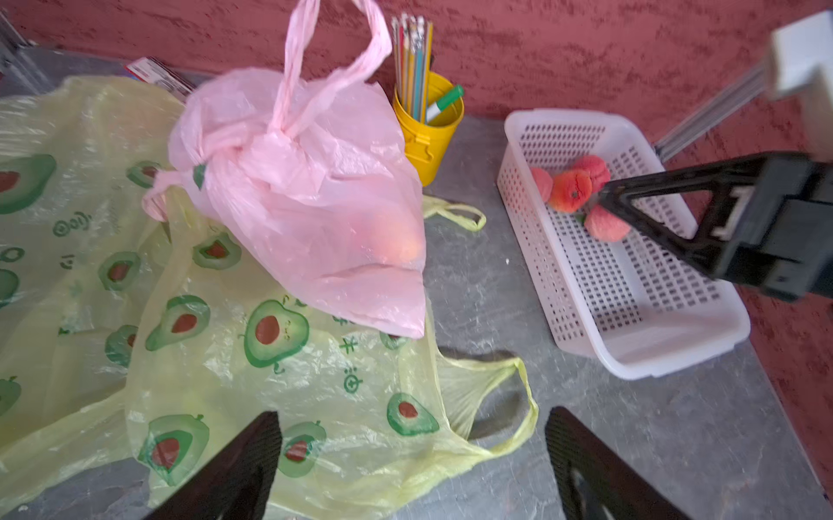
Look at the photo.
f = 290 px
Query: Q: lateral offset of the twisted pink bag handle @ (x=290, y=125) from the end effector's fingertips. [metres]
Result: The left/right gap between the gripper fingers and the twisted pink bag handle @ (x=290, y=125) measures 0.079 m to the left.
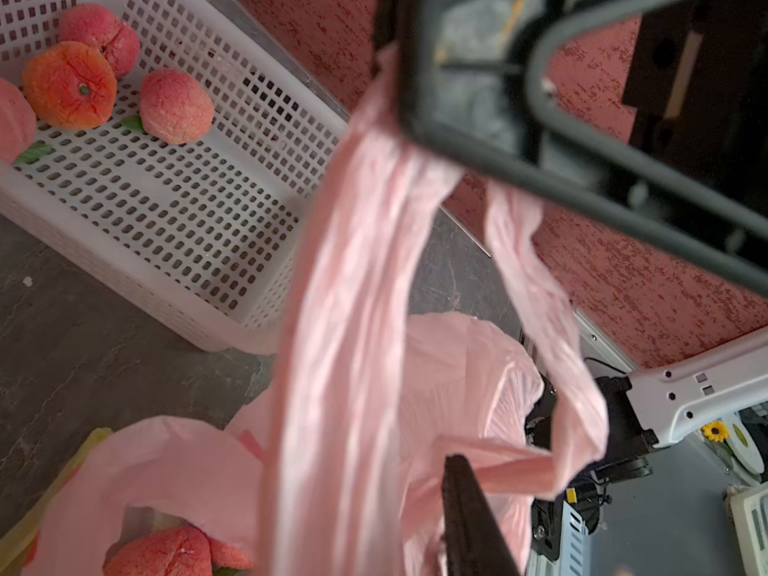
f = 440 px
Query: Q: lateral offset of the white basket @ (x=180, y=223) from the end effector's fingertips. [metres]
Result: The left/right gap between the gripper fingers and the white basket @ (x=180, y=223) measures 0.210 m to the left.
